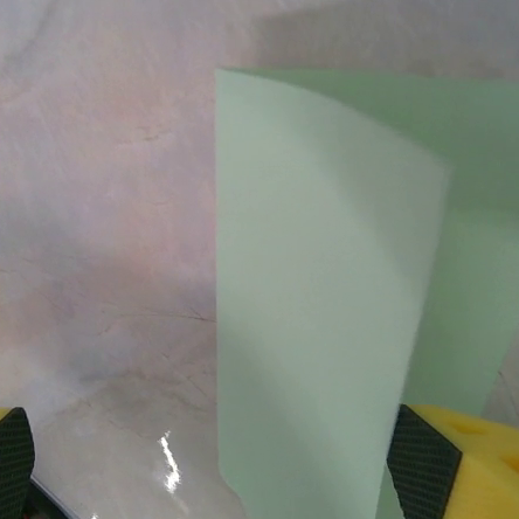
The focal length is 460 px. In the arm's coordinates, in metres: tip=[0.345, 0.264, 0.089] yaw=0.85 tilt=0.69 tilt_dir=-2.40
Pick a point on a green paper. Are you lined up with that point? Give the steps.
Green paper: pixel (506, 138)
Spot straight below the gripper: (359, 292)
Error right in the picture: about 0.032 m
Error up in the picture: about 0.050 m
Picture right, in the arm's axes = (cos(yaw), sin(yaw)) = (cos(0.85), sin(0.85)) = (0.660, 0.751)
Picture up, in the arm's axes = (-sin(yaw), cos(yaw)) = (-0.751, 0.660)
Move = error right * picture right + error up * picture up = 0.032 * (0.660, 0.751) + 0.050 * (-0.751, 0.660) = (-0.016, 0.057) m
Target = tip + move = (0.345, 0.264) + (-0.016, 0.057) = (0.329, 0.321) m
Distance to move = sqrt((-0.016)^2 + 0.057^2) = 0.059 m
Lined up (within 0.02 m)? 0.059 >= 0.02, so no
